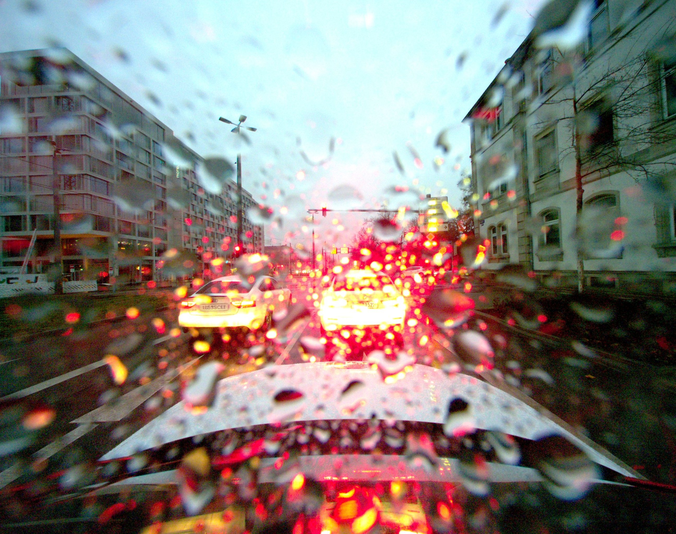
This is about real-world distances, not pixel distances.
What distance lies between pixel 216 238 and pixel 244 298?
78423mm

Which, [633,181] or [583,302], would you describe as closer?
[583,302]

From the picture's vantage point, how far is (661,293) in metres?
7.72

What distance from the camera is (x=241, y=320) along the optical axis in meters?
5.19

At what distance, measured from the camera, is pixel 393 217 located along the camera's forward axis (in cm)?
1675

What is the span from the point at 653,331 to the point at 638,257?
617 centimetres

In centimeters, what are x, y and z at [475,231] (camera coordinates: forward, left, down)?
(1547, -810, -204)

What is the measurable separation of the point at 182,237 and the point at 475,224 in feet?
209

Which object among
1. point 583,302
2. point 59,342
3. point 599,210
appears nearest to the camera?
point 59,342

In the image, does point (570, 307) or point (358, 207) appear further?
point (570, 307)

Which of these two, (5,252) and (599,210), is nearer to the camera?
(599,210)

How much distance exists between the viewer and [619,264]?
29.3 feet

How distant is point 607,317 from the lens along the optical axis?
471cm

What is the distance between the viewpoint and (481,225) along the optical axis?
58.4ft

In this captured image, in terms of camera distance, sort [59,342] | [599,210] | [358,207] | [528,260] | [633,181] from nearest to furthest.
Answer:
[358,207], [59,342], [633,181], [599,210], [528,260]

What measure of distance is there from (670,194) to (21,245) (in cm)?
7628

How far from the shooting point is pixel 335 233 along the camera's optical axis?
69179 millimetres

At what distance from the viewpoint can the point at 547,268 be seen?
40.1ft

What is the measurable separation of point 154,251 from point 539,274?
213 feet

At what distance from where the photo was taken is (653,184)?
7.86 m

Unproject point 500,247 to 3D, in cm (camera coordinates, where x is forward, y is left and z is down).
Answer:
(1571, -977, -112)

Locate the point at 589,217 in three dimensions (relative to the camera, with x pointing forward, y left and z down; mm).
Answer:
(10089, -9835, -1892)

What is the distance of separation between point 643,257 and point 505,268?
696 cm
